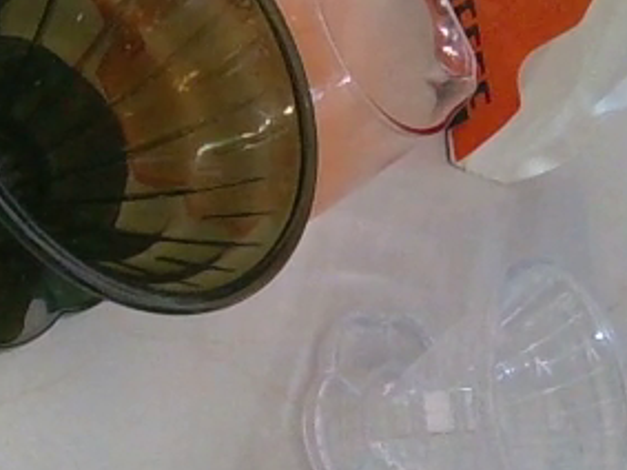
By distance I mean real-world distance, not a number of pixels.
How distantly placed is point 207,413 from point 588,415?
229mm

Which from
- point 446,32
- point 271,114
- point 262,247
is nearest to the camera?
point 262,247

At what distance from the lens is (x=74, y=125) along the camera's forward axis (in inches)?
9.53

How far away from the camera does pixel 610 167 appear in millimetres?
608

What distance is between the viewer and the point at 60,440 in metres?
0.24

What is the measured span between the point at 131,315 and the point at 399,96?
0.350ft

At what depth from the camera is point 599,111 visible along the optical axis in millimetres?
404

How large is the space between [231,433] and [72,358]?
0.217 ft

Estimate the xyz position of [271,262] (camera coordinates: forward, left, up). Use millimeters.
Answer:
(202, 10, -6)

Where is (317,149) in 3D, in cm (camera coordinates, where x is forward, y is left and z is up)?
(22.5, -0.1, 2.2)

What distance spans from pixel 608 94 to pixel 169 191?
0.24 m

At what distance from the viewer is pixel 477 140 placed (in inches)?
16.97

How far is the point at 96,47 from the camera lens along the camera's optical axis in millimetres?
230

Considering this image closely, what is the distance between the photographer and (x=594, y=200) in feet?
1.88

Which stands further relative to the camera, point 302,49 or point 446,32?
point 446,32

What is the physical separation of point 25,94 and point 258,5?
0.224 ft

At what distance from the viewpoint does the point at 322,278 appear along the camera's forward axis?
346 mm

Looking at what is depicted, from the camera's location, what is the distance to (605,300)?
548mm

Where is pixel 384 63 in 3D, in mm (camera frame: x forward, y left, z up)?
(260, -21, 51)

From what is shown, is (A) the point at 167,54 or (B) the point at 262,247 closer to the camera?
(B) the point at 262,247

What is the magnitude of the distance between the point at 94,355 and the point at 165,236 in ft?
0.19

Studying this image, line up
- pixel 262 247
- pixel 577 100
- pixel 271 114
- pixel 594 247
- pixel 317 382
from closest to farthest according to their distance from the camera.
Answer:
pixel 262 247 → pixel 271 114 → pixel 317 382 → pixel 577 100 → pixel 594 247
